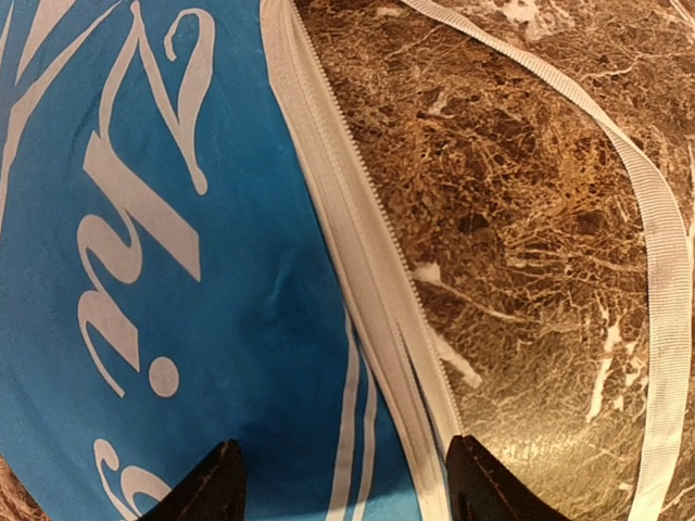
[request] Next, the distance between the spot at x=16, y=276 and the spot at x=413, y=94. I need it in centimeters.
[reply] About 17.0 cm.
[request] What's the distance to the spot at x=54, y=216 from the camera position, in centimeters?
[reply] Approximately 11.4 cm.
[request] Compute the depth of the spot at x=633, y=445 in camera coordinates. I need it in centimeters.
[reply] That's 11.2 cm.
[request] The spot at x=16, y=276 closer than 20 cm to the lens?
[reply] Yep.
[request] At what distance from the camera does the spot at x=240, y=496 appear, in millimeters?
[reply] 91 mm from the camera.
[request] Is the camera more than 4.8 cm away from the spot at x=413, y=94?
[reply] Yep.
